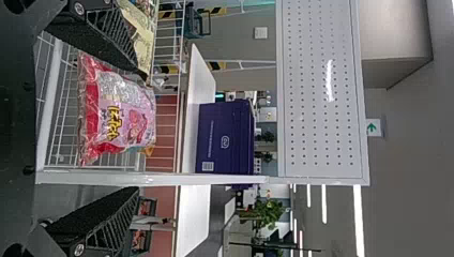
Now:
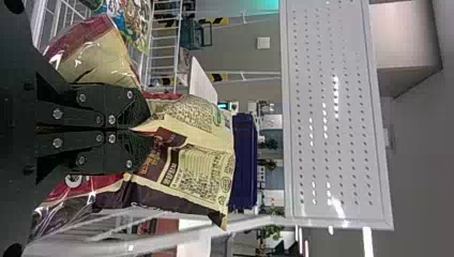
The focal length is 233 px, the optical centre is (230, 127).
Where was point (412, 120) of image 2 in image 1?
[403, 110]
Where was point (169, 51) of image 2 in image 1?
[170, 41]
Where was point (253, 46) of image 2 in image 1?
[250, 36]
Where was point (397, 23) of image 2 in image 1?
[391, 14]
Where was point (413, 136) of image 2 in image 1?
[404, 126]
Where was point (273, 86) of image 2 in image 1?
[269, 75]
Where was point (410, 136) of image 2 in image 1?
[401, 126]
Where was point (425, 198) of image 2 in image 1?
[412, 184]
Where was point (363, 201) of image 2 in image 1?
[345, 162]
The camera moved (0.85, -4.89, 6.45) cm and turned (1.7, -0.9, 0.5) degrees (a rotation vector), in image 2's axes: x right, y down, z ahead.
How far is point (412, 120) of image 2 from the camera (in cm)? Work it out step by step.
Match in image 1: (403, 110)
Lens distortion: small
With the camera's turn undone = (403, 110) rotated by (-1.7, 0.9, -0.5) degrees = (408, 115)
Parallax in y = 115 - 120 = -5 px, too small to triangulate
Depth ≈ 239.6 cm
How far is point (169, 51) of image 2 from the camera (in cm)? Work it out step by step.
Match in image 1: (170, 41)
Lens distortion: small
With the camera's turn undone = (170, 41) rotated by (-1.7, 0.9, -0.5) degrees = (174, 50)
Parallax in x = 174 - 169 = 5 px, too small to triangulate
Depth ≈ 231.5 cm
